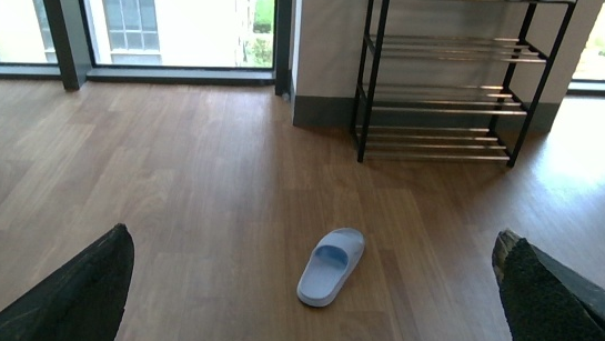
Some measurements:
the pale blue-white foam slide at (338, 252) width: 0.08 meters
